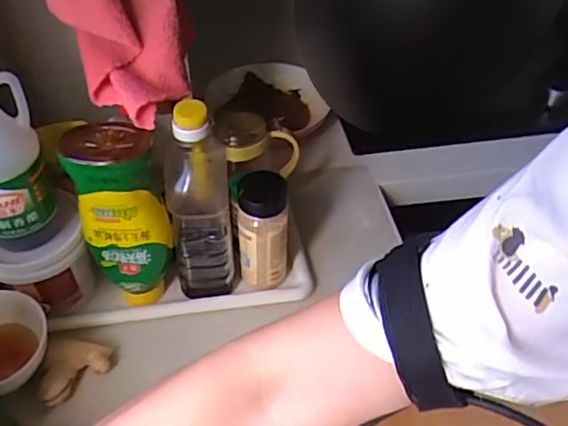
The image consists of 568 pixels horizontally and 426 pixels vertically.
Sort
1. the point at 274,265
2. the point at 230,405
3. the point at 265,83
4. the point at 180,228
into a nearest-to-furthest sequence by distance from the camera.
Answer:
the point at 230,405 → the point at 180,228 → the point at 274,265 → the point at 265,83

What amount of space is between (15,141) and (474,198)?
0.70 meters

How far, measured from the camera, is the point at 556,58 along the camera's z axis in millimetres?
1224

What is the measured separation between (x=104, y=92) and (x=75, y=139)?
2.52 inches

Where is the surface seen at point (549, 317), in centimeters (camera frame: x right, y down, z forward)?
(10.4, 4.1, 24.9)

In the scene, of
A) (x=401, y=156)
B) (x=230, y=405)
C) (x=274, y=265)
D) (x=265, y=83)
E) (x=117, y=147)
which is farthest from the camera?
(x=265, y=83)

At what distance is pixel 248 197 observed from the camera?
65.3 cm

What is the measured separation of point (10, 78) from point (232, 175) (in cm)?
30.7

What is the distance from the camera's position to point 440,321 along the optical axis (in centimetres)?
26.5

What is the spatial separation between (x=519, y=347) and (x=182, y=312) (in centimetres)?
51.1

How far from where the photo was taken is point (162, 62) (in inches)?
25.11

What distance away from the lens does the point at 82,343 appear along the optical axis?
652 mm

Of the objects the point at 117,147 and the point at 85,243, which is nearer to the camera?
the point at 117,147

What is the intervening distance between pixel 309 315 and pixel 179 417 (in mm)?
97

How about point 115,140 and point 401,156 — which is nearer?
point 115,140

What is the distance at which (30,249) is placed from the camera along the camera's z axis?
648 mm

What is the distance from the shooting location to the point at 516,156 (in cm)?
98.0

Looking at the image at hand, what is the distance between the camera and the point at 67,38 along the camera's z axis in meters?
0.64

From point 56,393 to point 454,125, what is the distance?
2.873 ft

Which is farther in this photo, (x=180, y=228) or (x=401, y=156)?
(x=401, y=156)

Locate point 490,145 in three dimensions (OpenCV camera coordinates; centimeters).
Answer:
(32.0, -10.6, 97.9)

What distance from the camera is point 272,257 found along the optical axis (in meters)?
0.72

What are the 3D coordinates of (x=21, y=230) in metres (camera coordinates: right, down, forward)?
(-0.281, 0.019, 0.611)
